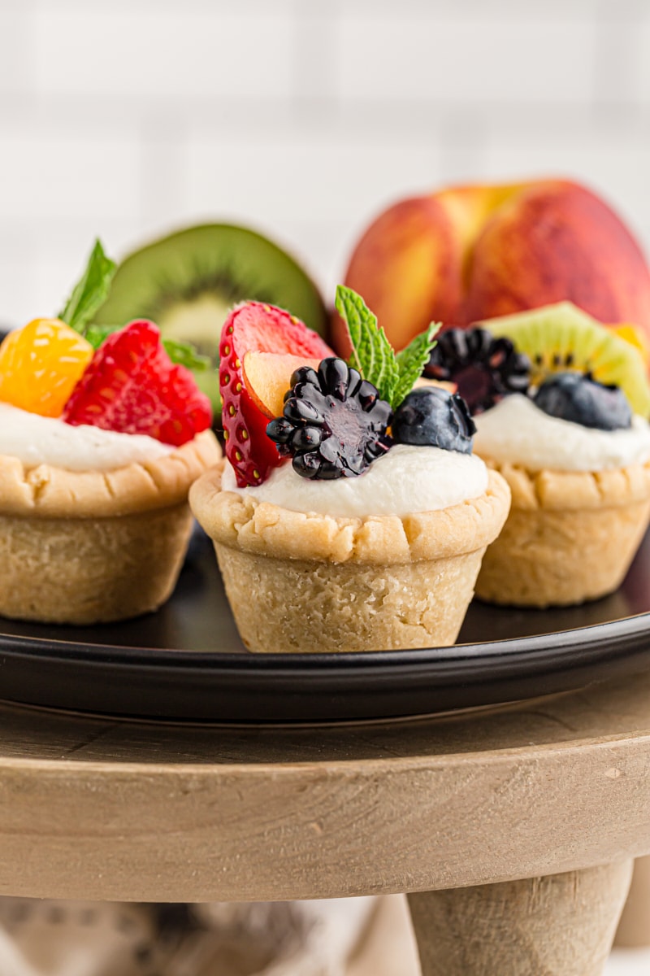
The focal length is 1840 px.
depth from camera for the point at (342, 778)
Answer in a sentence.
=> The range from the camera to the point at (342, 778) is 25.8 centimeters.
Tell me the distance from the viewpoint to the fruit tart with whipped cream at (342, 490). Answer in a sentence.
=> The camera is separated from the fruit tart with whipped cream at (342, 490) by 28.7 centimeters.
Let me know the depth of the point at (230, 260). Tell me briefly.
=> The scene depth at the point at (230, 260) is 44.4 centimeters.
